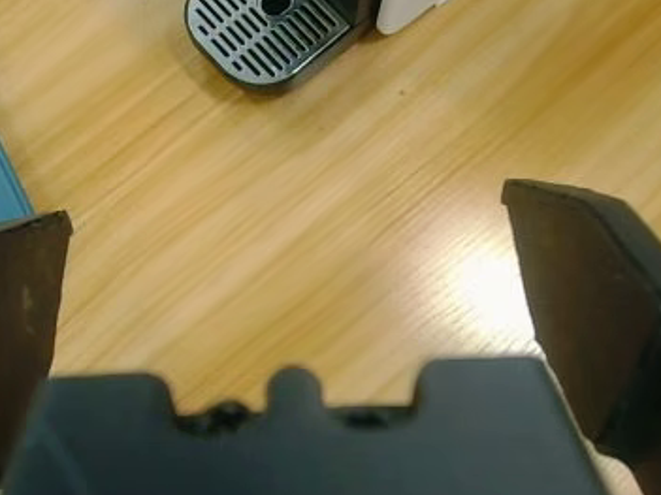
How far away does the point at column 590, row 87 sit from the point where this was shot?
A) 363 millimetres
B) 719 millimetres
A)
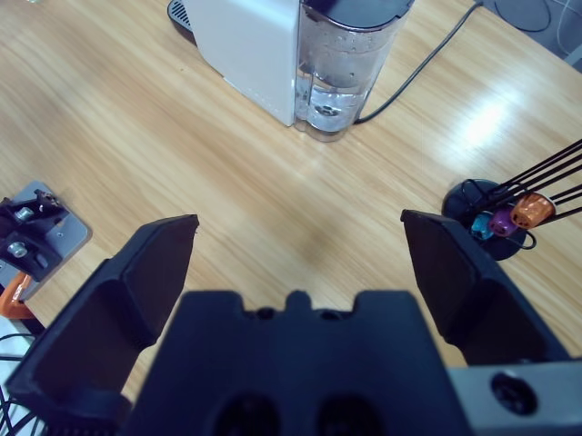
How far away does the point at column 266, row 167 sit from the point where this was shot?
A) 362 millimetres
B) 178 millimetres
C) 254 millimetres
A)
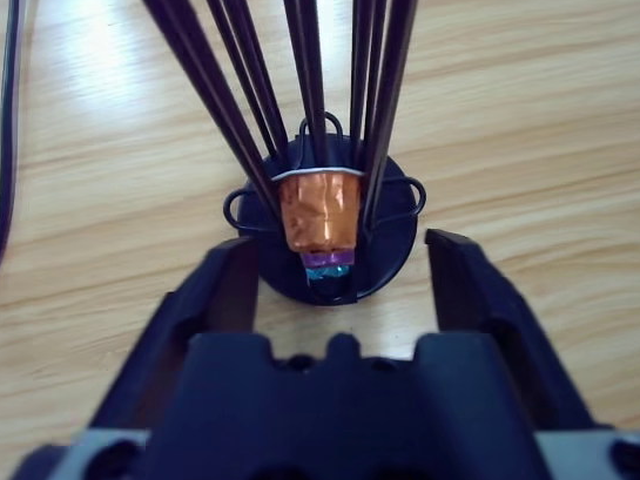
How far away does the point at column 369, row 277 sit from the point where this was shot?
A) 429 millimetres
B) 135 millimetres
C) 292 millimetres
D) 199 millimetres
D)
